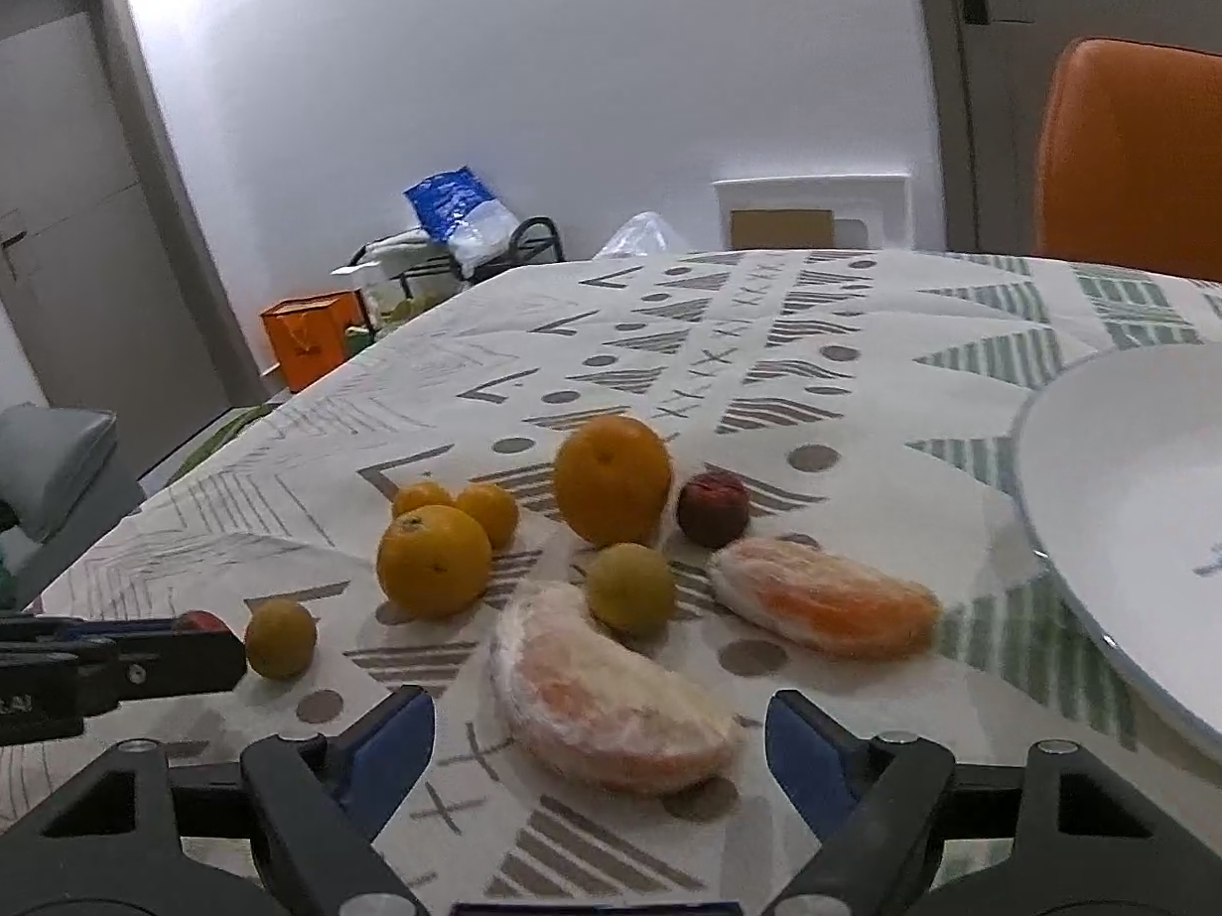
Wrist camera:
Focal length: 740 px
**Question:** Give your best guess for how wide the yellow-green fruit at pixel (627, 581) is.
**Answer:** 2.6 centimetres

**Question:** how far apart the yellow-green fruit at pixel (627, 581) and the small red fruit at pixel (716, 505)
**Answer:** 4.5 centimetres

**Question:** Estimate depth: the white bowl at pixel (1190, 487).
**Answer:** 19.5 centimetres

